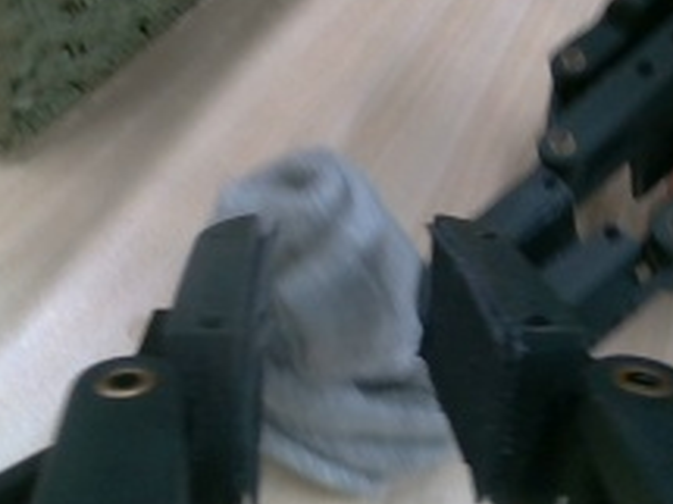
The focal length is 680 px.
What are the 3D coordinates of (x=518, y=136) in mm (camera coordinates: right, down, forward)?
(61, -39, 234)

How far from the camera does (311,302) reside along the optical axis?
0.101 m

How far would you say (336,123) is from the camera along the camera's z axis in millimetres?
204

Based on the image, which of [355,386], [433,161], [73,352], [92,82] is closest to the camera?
[355,386]

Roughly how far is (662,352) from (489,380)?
15.1 centimetres

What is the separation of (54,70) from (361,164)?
88mm

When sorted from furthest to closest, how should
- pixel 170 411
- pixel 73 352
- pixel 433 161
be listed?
pixel 433 161, pixel 73 352, pixel 170 411

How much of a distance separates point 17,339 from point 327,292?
0.074m

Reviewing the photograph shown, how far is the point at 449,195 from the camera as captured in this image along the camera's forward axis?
206 millimetres

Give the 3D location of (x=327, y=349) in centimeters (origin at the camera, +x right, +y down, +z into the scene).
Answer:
(-0.2, 1.5, 10.5)

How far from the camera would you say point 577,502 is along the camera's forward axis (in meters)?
0.073

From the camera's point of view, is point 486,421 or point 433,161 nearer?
point 486,421

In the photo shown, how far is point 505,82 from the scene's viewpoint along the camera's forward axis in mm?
248

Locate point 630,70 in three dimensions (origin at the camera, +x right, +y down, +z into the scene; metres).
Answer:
(0.065, -0.040, 0.154)

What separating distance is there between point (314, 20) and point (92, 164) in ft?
0.326

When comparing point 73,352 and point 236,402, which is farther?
point 73,352

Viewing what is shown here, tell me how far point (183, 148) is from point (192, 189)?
13mm

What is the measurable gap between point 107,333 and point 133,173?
44 millimetres

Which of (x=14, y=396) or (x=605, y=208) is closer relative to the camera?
(x=14, y=396)

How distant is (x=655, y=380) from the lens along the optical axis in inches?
2.79

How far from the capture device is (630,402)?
67 mm

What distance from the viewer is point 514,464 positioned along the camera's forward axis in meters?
0.075

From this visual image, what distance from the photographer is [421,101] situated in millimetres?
224
